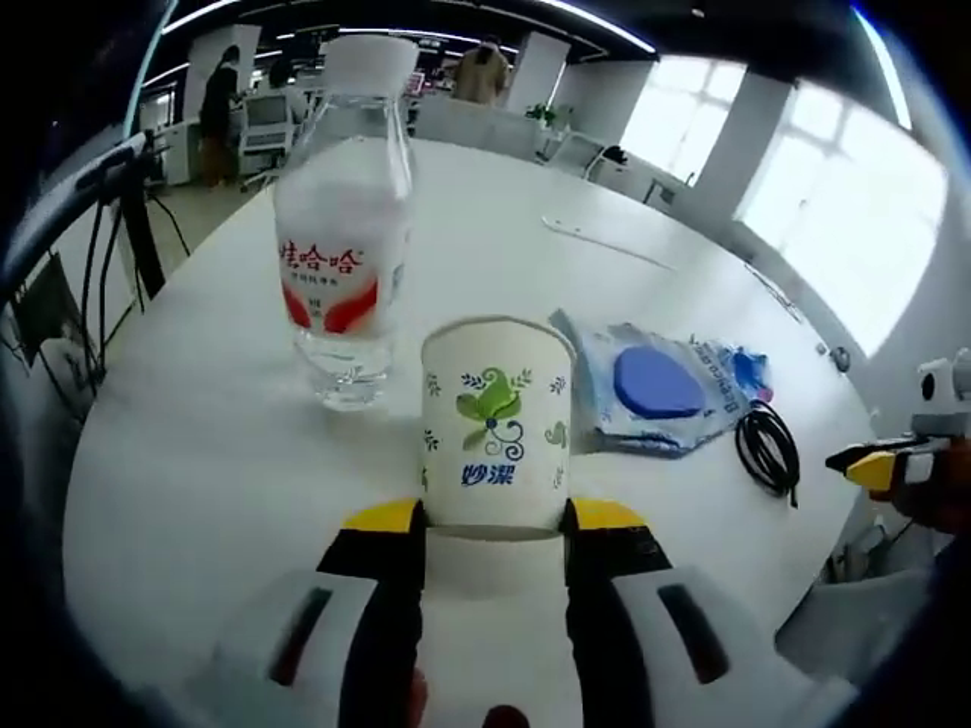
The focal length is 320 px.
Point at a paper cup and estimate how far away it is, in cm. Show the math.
Position in the image: (496, 370)
Opposite edges: (424, 420), (570, 423)
Apparent size = sqrt((570 - 424)**2 + (423 - 420)**2) = 146 px
Real size ~ 5.2 cm
Distance from the camera = focal length * real size / apparent size = 320 * 5.2 / 146 = 11.4 cm
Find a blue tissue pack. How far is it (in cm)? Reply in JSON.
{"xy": [659, 395], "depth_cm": 23.7}
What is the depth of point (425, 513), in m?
0.10
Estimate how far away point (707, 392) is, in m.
0.27
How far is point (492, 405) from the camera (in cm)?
10.4
